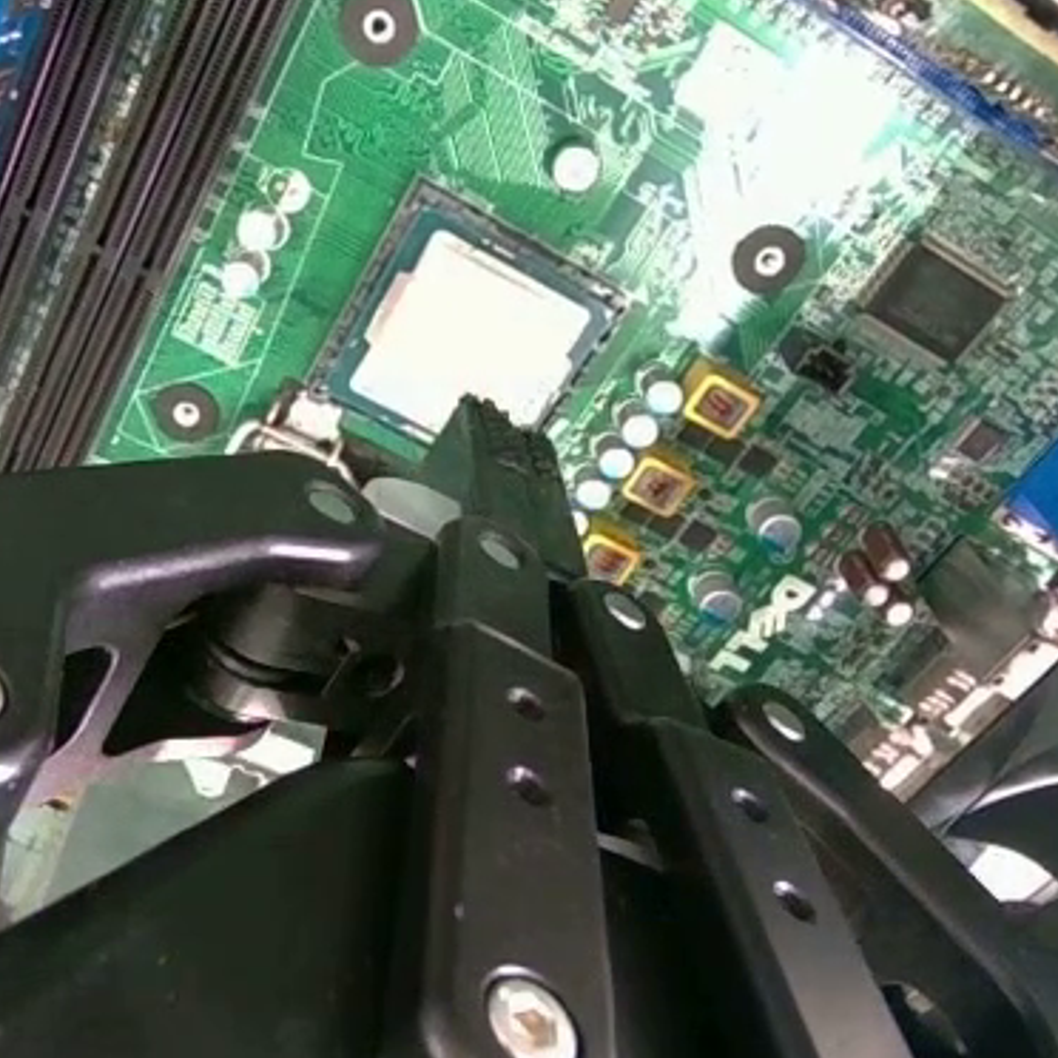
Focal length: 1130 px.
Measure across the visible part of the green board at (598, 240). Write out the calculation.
Physical span ≈ 15.3 cm
Opposite edges: (272, 85), (1042, 451)
Span in pixels = √((1042 - 272)² + (451 - 85)²) = 853 px
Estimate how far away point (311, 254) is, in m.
0.193
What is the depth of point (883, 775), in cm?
24.1
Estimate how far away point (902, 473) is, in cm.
21.2
